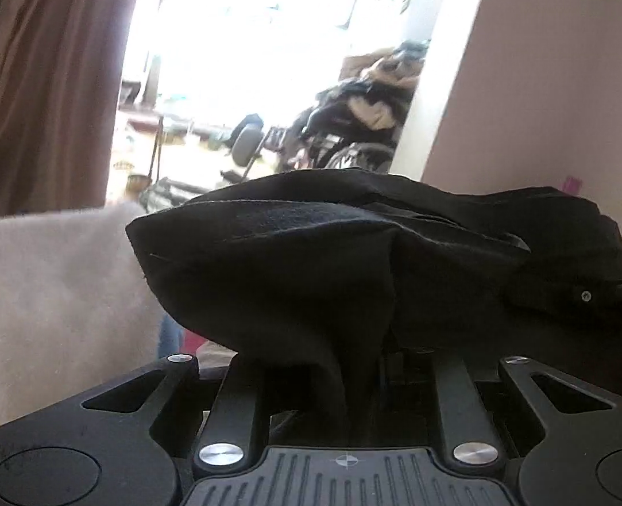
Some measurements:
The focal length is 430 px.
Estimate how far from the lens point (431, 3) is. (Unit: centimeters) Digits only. 194.1
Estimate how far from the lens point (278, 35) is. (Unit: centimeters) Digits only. 276.4
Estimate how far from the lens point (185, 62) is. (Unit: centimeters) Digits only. 266.3
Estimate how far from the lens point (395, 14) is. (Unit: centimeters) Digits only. 231.6
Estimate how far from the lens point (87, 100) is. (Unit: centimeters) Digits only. 117.6
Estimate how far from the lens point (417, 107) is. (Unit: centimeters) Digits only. 171.5
